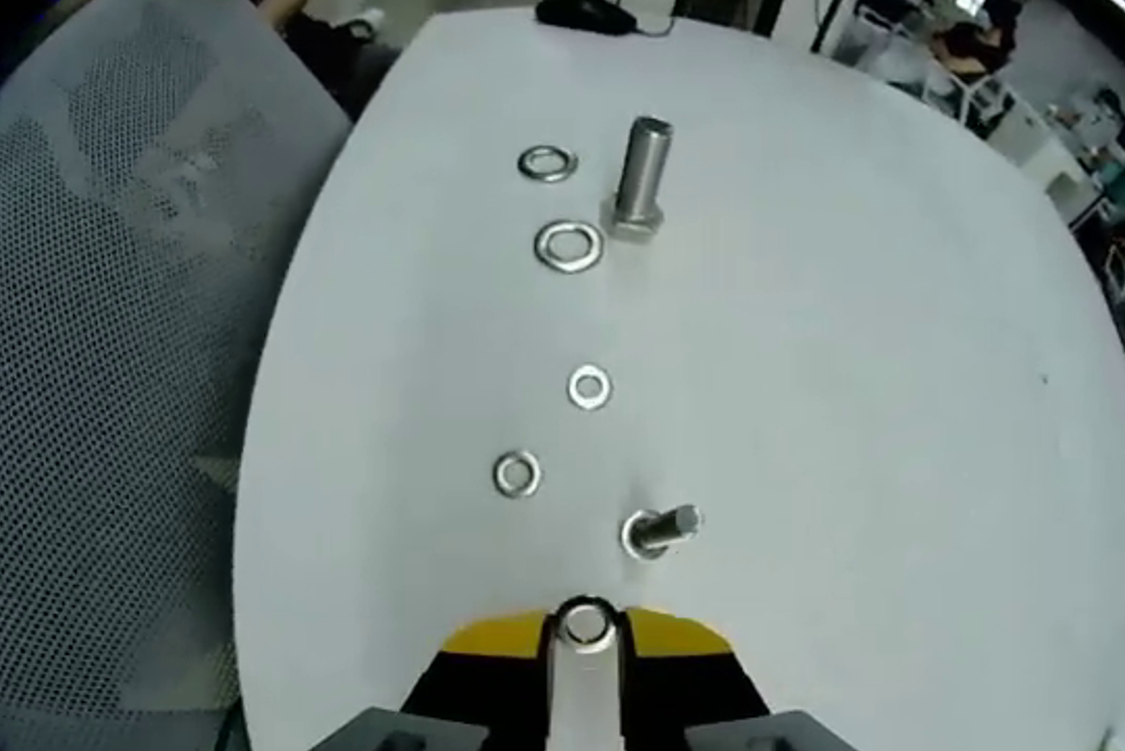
What's the depth of the large stud in this frame?
Answer:
The large stud is at a depth of 183 millimeters.
How far is the white table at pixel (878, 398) from the small steel washer at pixel (587, 623)?
Answer:
The distance separating the white table and the small steel washer at pixel (587, 623) is roughly 195 millimeters.
How far is the big washer at pixel (568, 248) located from the large stud at pixel (641, 173)?
Answer:
Between the big washer at pixel (568, 248) and the large stud, the distance is 56 millimeters.
I'm about to grab the big washer at pixel (568, 248). How wide is it?
Answer:
For the big washer at pixel (568, 248), the width is 35 millimeters.
